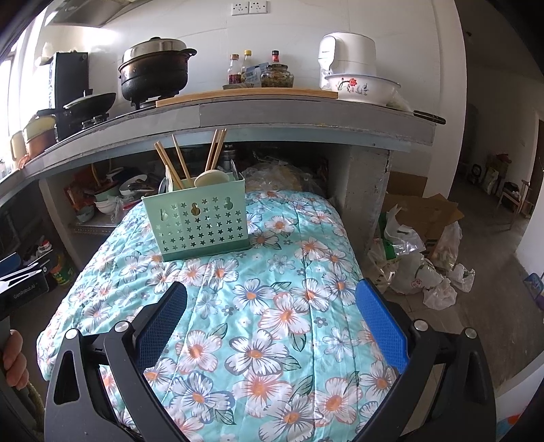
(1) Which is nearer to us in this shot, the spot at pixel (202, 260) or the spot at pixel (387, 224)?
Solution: the spot at pixel (202, 260)
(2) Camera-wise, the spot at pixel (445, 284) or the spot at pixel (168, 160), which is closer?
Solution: the spot at pixel (168, 160)
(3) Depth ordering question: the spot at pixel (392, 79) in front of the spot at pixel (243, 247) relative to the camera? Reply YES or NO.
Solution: NO
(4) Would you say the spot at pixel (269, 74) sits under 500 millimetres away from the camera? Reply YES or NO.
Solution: NO
